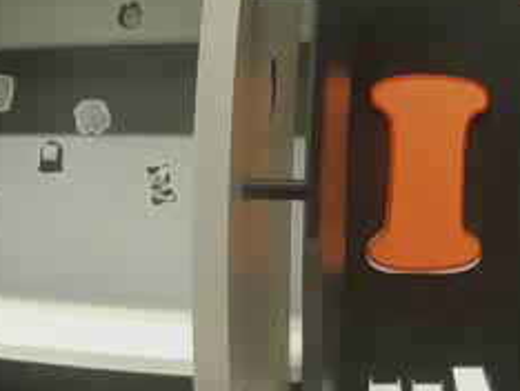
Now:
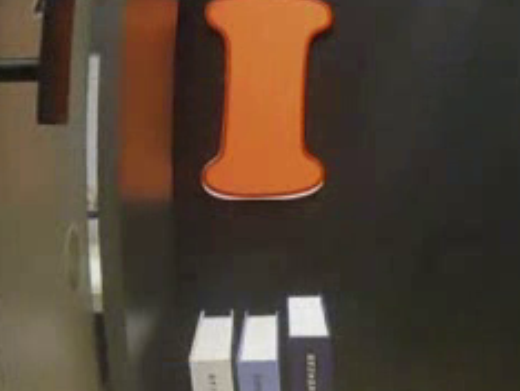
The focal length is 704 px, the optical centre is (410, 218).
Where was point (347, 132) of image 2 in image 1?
[503, 209]
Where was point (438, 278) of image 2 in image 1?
out of view
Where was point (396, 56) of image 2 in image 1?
out of view
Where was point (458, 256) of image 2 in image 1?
out of view
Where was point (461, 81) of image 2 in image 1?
out of view
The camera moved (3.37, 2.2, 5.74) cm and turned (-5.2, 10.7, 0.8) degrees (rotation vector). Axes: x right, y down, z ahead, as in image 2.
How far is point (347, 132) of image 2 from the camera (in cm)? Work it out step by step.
Same point in image 1: (503, 209)
Lens distortion: too large to triangulate
Depth by eye ≈ 94.9 cm
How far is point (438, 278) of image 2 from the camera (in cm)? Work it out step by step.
Same point in image 1: out of view, so can't triangulate
Depth by eye ≈ 100.5 cm
